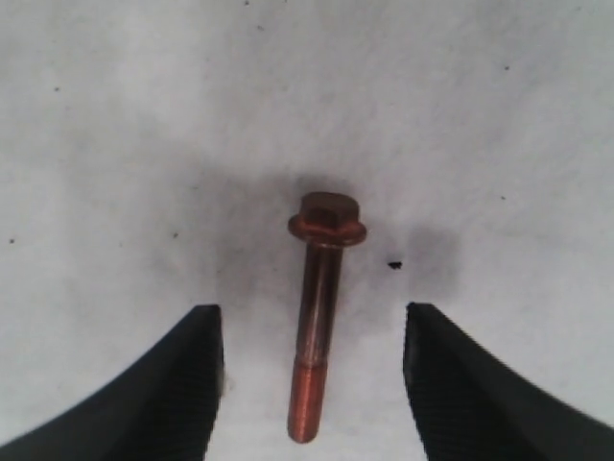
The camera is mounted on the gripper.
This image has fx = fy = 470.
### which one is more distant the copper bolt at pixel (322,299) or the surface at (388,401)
The surface at (388,401) is the farther one.

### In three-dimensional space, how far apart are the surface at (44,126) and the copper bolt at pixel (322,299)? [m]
Around 0.087 metres, point to point.

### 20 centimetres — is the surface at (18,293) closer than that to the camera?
yes

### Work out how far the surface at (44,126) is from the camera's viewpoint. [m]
Close to 0.124 metres.

